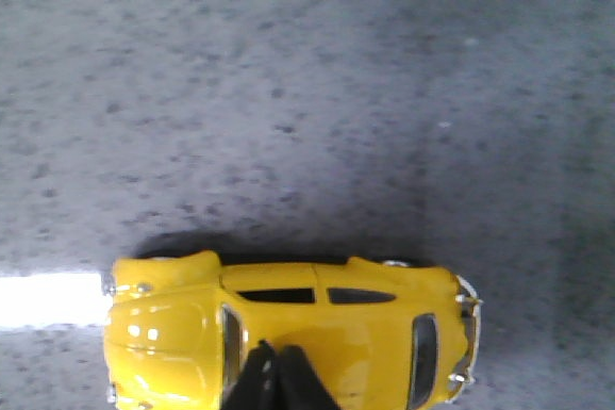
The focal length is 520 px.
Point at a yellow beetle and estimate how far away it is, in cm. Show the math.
Pixel: (386, 330)
Endpoints: (104, 333), (476, 348)
Size in pixels = sqrt((476 - 104)^2 + (348 - 333)^2) = 372 px
Real size ≈ 10.1 cm
Depth = focal length * real size / size in pixels = 520 * 10.1 / 372 = 14.1 cm
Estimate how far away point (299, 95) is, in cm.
15.5
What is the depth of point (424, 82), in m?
0.16
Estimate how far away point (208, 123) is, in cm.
15.4
